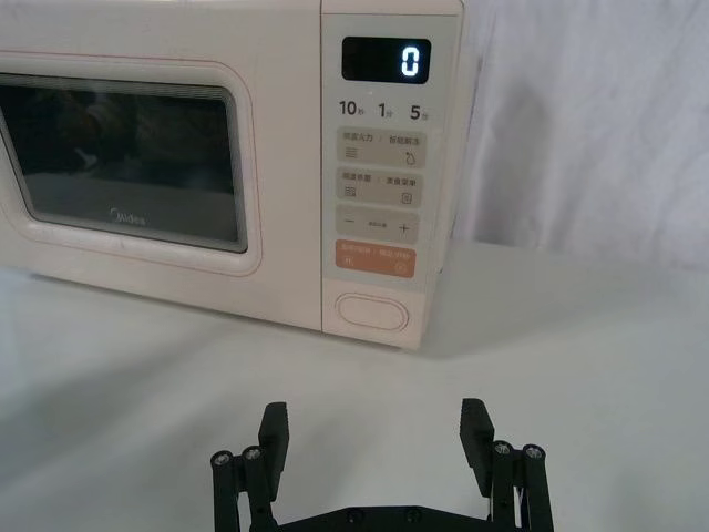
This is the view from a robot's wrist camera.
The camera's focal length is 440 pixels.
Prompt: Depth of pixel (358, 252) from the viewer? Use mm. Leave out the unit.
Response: 319

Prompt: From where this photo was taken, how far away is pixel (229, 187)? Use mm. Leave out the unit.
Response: 331

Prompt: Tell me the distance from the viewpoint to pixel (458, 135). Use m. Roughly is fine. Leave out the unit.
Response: 0.32

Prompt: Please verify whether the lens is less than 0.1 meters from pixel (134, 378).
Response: No.

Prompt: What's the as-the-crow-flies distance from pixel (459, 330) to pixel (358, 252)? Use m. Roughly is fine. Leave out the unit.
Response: 0.14

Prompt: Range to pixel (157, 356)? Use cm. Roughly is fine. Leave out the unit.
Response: 35

